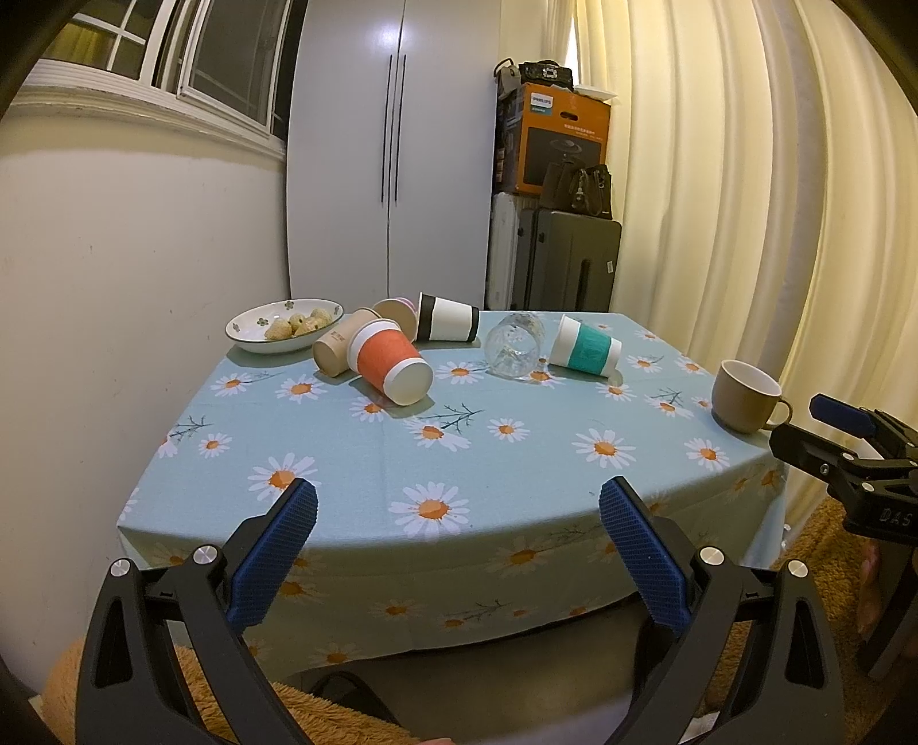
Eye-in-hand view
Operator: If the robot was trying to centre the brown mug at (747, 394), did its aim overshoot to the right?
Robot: no
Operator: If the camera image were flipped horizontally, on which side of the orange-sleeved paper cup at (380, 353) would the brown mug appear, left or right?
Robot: left
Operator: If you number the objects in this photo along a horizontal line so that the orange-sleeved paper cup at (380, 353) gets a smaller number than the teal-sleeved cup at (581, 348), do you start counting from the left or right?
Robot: left
